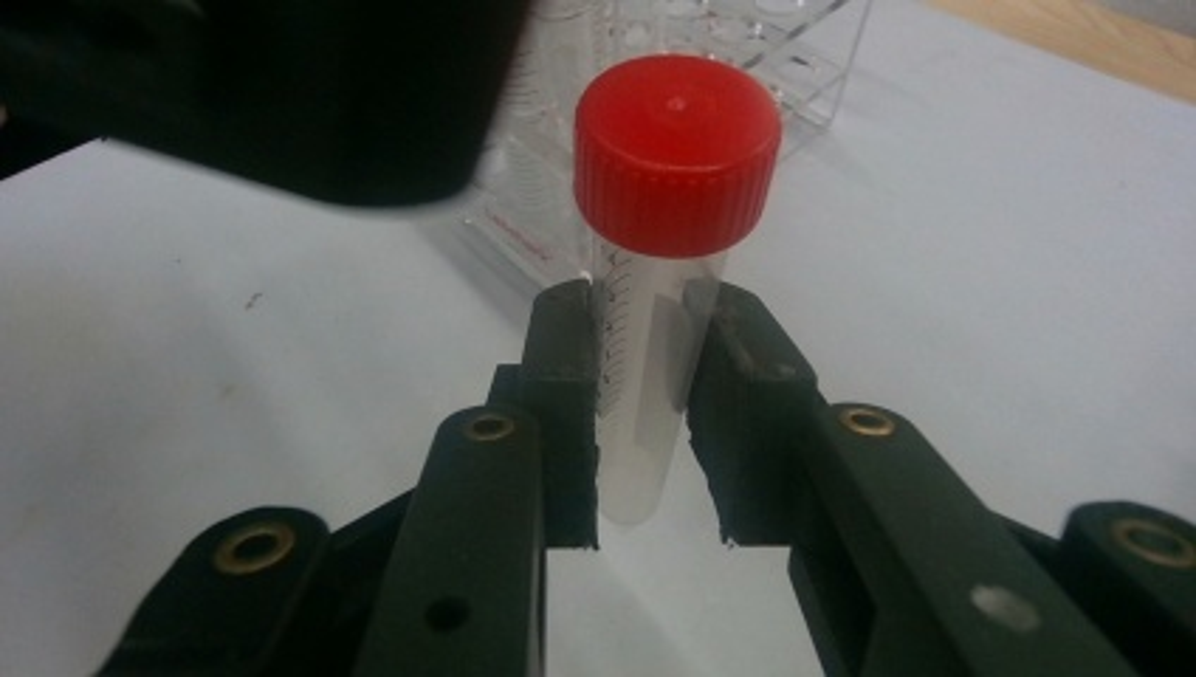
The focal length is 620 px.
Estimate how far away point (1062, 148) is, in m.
0.268
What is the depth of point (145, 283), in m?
0.248
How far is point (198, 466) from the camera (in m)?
0.202
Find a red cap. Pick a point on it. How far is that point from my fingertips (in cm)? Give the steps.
Where the fingertips would meet: pixel (645, 374), depth ≈ 11.2 cm
Red cap: pixel (678, 119), depth ≈ 5.9 cm
Forward = object depth - fingertip depth = 5.9 - 11.2 = -5.3 cm
Right of the fingertips ≈ -0.1 cm
Down from the fingertips ≈ -2.7 cm
Total distance = √(forward² + right² + down²) = √((-5.3)² + (-0.1)² + (-2.7)²) = 5.9 cm
